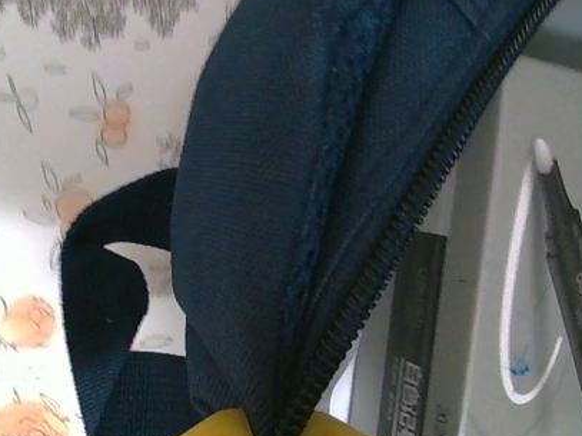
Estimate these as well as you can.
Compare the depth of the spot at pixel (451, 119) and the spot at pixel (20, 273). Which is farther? the spot at pixel (20, 273)
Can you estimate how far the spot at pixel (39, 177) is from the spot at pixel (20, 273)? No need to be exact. 3 centimeters
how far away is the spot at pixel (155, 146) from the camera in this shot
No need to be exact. 21 centimeters
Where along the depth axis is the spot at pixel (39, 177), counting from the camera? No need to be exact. 20 centimeters
